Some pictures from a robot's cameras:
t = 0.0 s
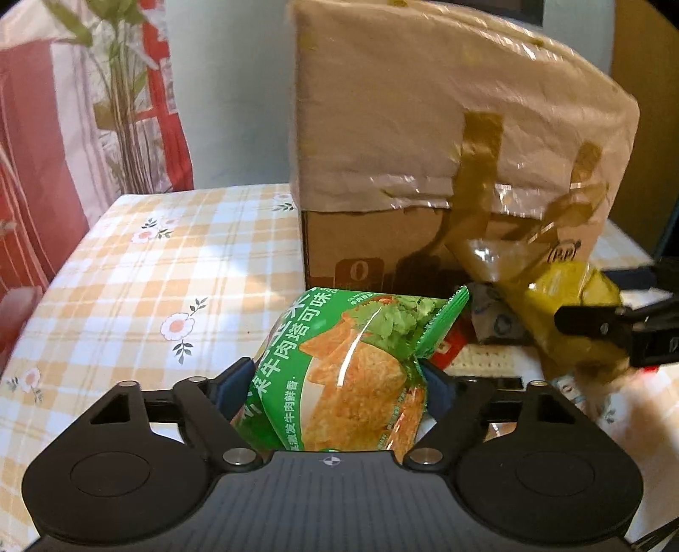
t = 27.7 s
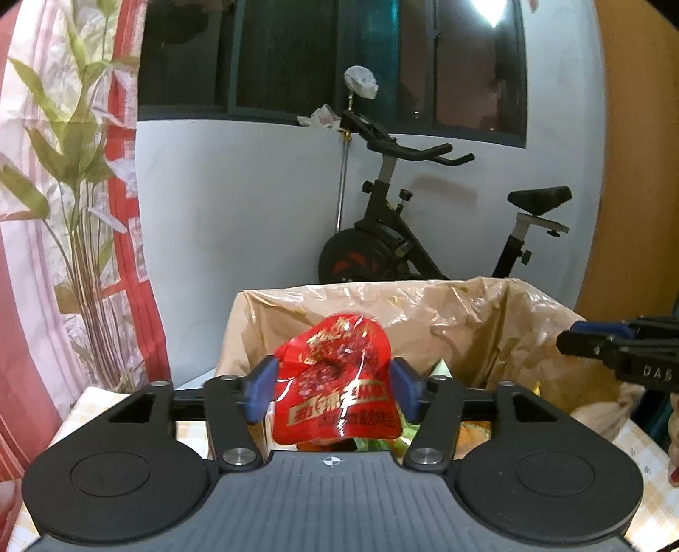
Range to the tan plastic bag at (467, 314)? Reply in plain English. Along the camera's viewing axis, the tan plastic bag at (467, 314) is 31.5 centimeters out.
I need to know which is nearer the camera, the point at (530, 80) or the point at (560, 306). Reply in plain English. Of the point at (530, 80) and the point at (560, 306), the shallower in depth is the point at (560, 306).
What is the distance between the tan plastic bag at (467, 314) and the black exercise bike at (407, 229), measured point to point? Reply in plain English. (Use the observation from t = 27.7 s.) The actual distance between the tan plastic bag at (467, 314) and the black exercise bike at (407, 229) is close to 95.8 centimeters.
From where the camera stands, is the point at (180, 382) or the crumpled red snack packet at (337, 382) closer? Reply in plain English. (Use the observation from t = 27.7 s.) Of the crumpled red snack packet at (337, 382) and the point at (180, 382), the one nearer the lens is the crumpled red snack packet at (337, 382).
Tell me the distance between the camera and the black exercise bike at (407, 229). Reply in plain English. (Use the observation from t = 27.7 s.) By my estimate, the black exercise bike at (407, 229) is 122.3 centimeters from the camera.
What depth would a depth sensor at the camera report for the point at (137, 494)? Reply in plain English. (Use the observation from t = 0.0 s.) Seen from the camera, the point at (137, 494) lies at a depth of 4.2 centimeters.
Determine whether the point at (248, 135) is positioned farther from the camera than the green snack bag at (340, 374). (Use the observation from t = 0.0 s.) Yes.
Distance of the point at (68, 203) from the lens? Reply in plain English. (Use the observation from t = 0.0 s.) The distance from the camera to the point at (68, 203) is 34.0 centimeters.
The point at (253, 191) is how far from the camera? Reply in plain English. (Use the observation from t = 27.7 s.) Looking through the camera, the point at (253, 191) is about 119.9 centimeters away.
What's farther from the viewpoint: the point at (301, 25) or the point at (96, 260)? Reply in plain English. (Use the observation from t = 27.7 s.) Of the point at (301, 25) and the point at (96, 260), the one sitting further away is the point at (301, 25).
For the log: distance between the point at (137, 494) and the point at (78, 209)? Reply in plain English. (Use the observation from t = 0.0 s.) The distance from the point at (137, 494) to the point at (78, 209) is 51.1 centimeters.
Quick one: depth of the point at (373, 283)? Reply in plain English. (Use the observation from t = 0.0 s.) The distance from the camera to the point at (373, 283) comes out to 23.5 centimeters.
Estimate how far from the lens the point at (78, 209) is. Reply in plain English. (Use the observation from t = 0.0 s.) The distance from the camera to the point at (78, 209) is 36.6 centimeters.
